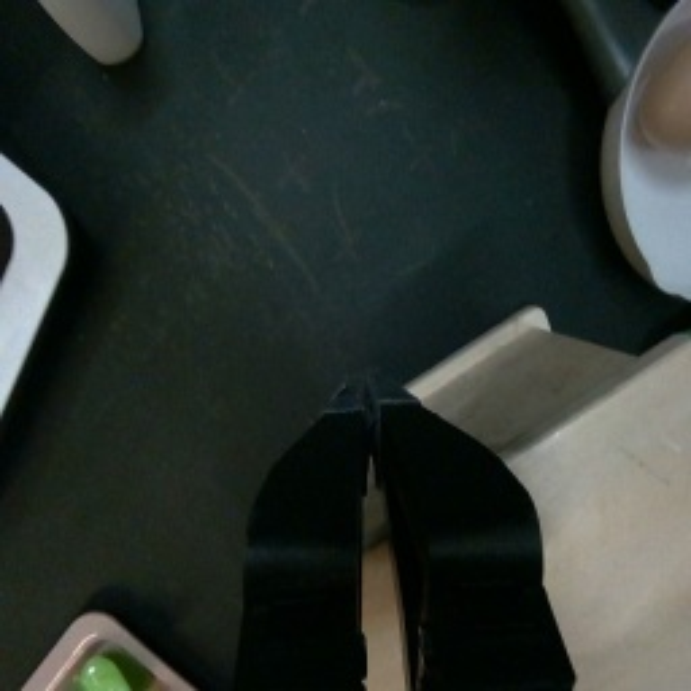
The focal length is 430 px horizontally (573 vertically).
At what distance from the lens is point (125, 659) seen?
213 mm

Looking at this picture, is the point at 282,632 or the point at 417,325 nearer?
the point at 282,632

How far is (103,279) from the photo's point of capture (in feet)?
0.659

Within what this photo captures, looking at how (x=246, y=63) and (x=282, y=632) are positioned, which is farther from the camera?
(x=246, y=63)

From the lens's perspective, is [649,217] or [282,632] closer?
[282,632]

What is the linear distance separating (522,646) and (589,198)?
18.8cm

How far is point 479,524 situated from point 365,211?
14.7 centimetres

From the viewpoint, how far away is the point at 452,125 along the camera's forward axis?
198mm

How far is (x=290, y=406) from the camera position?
0.208 meters

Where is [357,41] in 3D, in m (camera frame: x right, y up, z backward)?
(0.006, 0.106, -0.194)

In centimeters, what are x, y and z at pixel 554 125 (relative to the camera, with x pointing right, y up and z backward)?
(10.0, 7.9, -20.0)

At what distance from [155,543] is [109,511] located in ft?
0.084

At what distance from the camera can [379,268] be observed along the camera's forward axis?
203 mm

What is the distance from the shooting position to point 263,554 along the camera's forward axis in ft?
0.234

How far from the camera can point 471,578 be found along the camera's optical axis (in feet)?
0.233

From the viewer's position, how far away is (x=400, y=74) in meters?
0.196

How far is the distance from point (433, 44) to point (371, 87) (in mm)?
32

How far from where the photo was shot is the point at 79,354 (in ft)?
0.668

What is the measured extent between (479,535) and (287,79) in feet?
0.582

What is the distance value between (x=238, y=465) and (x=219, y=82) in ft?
0.449

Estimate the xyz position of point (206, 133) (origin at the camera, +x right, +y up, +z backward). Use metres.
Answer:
(-0.065, 0.075, -0.197)
